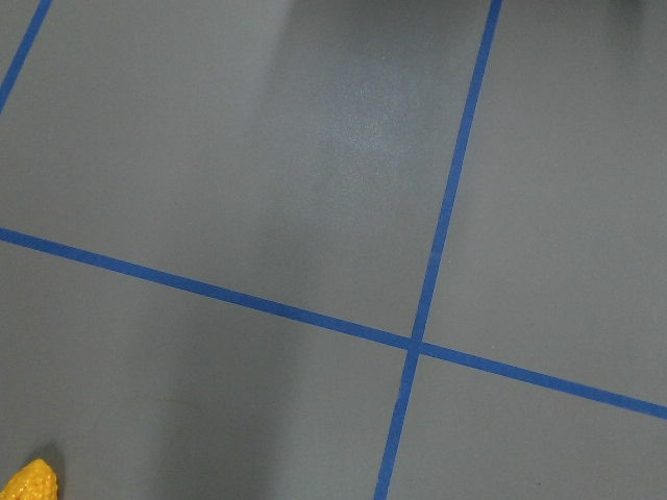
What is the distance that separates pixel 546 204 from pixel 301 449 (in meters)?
0.298

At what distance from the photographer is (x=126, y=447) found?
14.71 inches

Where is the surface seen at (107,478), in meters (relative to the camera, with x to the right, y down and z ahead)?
(-0.174, 0.178, 0.369)

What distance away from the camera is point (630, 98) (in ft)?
1.496

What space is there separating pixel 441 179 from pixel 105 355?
1.044 feet

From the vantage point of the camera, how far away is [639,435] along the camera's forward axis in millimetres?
402

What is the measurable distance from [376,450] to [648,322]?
262 millimetres

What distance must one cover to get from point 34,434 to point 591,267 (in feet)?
1.573

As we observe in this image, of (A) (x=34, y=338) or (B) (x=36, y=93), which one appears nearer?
(A) (x=34, y=338)

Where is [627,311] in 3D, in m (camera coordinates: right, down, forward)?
(0.257, 0.056, 0.419)

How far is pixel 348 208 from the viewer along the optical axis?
0.419m

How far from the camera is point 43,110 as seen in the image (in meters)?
0.416

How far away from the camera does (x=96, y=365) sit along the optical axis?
1.255 feet

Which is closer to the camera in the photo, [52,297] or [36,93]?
[52,297]

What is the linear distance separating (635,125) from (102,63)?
493 mm

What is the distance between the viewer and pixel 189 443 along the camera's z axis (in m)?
0.377

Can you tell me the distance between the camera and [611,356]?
1.350 ft

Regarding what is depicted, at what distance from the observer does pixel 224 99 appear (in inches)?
16.87

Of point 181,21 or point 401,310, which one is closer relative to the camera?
point 401,310

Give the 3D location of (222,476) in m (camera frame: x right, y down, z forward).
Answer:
(-0.087, 0.178, 0.375)

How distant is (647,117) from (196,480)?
1.682 feet
